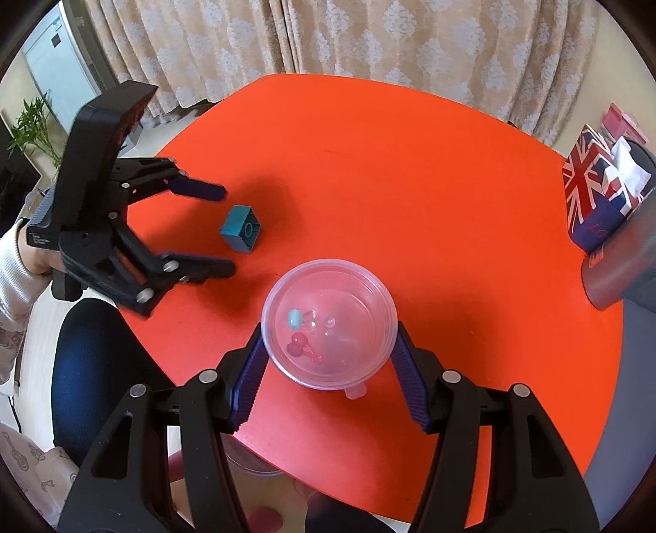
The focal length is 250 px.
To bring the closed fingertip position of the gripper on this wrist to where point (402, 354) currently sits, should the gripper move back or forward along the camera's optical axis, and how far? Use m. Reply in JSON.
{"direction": "back", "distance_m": 0.033}

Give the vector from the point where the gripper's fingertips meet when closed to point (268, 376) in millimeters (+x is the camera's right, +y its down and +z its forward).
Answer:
(-46, 46, 45)

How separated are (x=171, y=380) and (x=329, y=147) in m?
0.30

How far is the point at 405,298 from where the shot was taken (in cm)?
19.1

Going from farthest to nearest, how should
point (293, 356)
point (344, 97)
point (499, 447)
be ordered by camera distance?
point (344, 97), point (293, 356), point (499, 447)

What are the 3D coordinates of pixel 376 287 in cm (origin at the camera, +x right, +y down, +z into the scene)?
(2.2, 1.0, 11.3)

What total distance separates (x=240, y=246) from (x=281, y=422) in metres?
0.15

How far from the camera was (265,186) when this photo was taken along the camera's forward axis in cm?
26.3

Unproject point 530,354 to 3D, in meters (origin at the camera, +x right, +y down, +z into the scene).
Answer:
(0.173, 0.075, 0.154)

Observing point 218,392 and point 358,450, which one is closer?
point 218,392

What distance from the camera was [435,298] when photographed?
0.19 m

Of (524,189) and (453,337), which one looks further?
(524,189)

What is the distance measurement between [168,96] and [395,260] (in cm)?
187.3

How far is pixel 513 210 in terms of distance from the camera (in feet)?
0.72

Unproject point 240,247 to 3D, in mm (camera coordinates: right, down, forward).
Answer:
(-78, -17, 216)

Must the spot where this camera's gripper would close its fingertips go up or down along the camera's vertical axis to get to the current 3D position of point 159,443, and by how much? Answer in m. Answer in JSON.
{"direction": "down", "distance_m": 0.020}

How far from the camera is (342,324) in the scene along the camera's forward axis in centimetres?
11.4

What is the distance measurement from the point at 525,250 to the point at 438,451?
0.769ft

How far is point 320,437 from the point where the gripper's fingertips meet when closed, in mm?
88

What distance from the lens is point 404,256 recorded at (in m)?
0.21

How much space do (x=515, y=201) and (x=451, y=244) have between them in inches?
4.72

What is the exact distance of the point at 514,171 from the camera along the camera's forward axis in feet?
0.80

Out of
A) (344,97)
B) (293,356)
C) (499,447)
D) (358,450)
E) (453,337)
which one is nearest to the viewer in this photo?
(499,447)

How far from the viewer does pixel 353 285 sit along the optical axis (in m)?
0.12

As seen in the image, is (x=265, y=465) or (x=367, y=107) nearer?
(x=367, y=107)

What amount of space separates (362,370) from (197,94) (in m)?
1.72

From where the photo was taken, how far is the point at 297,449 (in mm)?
146
